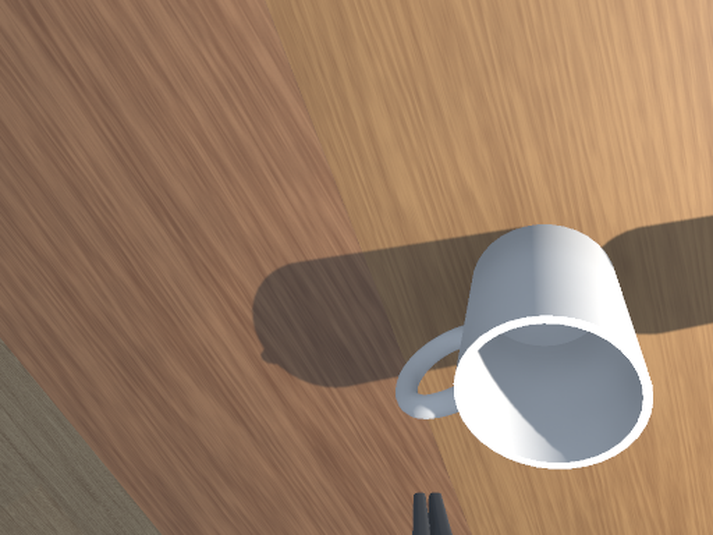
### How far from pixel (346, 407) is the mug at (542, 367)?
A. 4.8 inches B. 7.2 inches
A. 4.8 inches

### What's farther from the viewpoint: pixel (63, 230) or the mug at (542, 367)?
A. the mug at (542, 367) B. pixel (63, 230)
B. pixel (63, 230)

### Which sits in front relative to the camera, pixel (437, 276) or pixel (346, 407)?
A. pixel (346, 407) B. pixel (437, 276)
B. pixel (437, 276)

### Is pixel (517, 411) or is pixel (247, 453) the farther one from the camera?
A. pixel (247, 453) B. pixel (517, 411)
A. pixel (247, 453)

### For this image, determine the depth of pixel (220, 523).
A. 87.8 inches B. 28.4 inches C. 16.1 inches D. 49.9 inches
C. 16.1 inches

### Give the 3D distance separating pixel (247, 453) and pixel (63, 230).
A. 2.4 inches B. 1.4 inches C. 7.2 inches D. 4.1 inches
C. 7.2 inches

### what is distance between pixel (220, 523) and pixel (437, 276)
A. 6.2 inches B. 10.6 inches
B. 10.6 inches

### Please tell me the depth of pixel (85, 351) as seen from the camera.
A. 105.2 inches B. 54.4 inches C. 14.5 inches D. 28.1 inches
C. 14.5 inches

